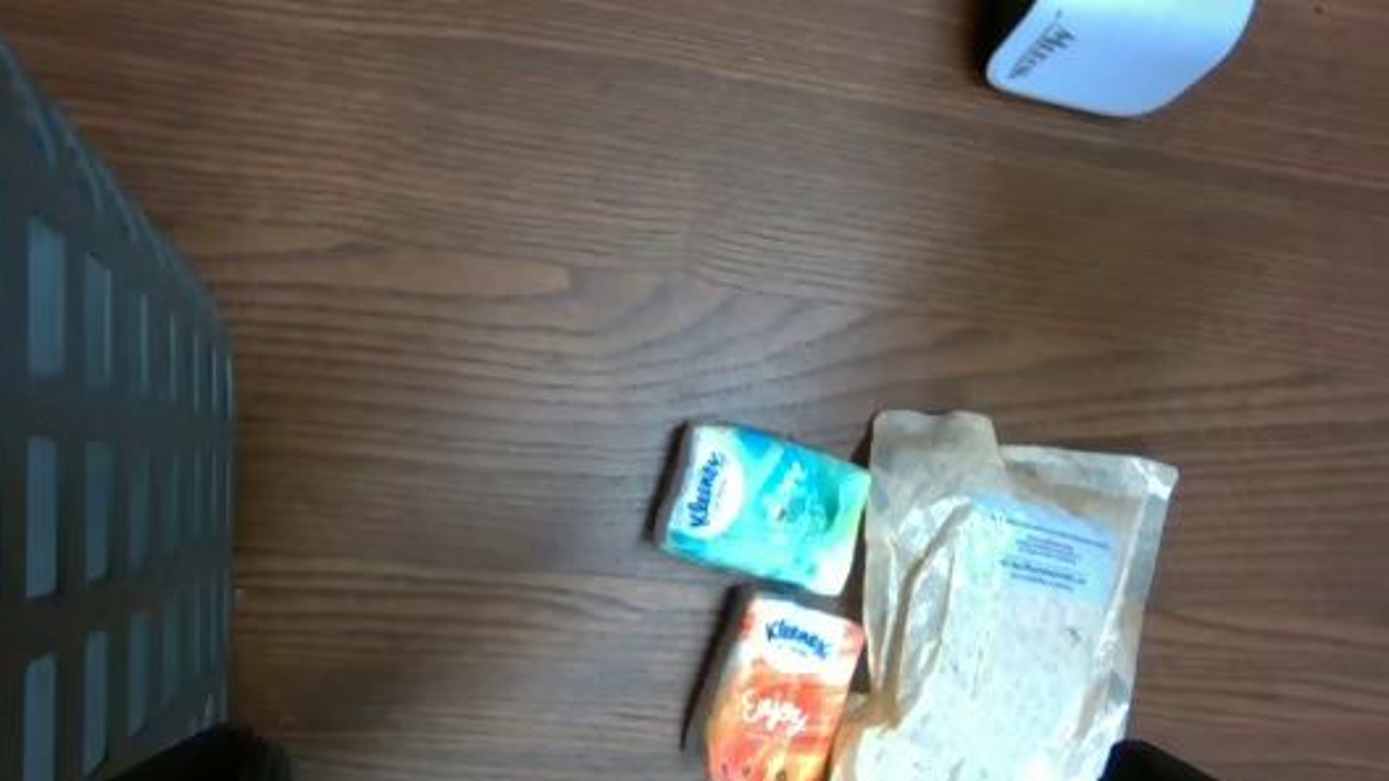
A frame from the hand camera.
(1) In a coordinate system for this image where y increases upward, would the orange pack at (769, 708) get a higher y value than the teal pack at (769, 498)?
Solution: No.
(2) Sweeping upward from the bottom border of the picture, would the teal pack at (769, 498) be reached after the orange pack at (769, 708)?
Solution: Yes.
